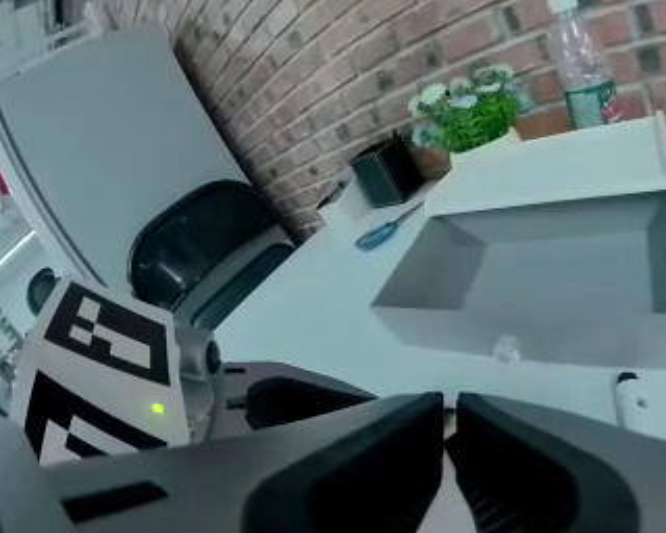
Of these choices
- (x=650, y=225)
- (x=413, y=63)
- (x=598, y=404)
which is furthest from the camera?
(x=413, y=63)

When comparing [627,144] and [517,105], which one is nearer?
[627,144]

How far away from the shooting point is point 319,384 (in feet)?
0.698

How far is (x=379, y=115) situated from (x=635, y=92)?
0.483 metres

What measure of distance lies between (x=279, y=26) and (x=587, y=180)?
731mm

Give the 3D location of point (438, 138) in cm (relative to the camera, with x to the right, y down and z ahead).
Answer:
(15.4, -20.2, 44.9)

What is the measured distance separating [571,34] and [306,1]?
537mm

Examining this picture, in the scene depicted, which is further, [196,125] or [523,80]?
[196,125]

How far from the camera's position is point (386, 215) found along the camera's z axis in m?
0.614

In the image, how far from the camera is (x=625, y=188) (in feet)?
0.515

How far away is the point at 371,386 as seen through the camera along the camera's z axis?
278 mm

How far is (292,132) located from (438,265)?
0.676m

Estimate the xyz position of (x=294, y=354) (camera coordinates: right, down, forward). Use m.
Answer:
(-0.050, 0.109, 0.404)

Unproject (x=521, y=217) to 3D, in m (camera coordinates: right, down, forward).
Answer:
(0.175, -0.046, 0.258)

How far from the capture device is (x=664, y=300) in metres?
0.133

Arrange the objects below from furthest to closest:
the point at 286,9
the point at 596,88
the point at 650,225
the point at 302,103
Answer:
the point at 302,103
the point at 286,9
the point at 596,88
the point at 650,225

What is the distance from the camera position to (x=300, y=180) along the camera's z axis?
0.959 meters

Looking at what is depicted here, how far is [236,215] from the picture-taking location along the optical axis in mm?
915

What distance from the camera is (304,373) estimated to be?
0.732ft

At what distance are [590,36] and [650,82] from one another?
159 mm

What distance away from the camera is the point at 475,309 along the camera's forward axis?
26.0 cm

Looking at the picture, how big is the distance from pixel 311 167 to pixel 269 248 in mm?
272

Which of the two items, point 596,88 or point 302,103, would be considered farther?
point 302,103
